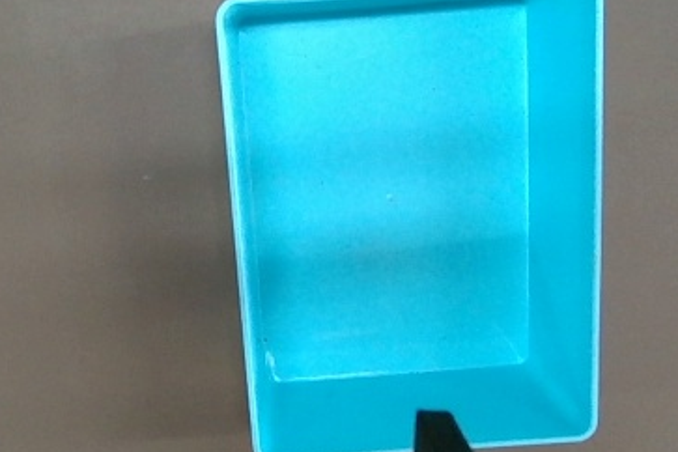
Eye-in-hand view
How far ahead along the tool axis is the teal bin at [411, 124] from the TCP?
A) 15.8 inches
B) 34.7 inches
A

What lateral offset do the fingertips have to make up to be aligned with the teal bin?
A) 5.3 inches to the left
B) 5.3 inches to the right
B

